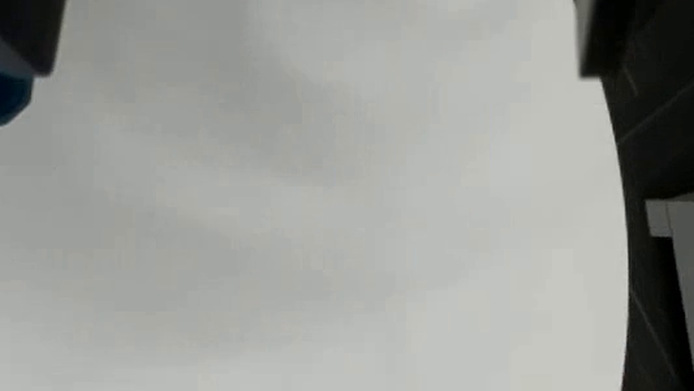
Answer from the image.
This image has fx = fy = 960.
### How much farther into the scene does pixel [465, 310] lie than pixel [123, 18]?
Roughly 5.8cm.

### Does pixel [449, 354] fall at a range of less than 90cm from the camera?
Yes.

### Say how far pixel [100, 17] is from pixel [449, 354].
Estimated: 20.1cm.

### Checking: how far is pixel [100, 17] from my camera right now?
Its depth is about 36.9cm.

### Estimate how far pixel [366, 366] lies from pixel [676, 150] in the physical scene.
Best guess: 105.3cm.

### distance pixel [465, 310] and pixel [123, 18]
That's roughly 18.9cm.

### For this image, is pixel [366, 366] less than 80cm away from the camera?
Yes.

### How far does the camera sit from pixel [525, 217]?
44.2cm, roughly.

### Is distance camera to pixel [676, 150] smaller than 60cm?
No.

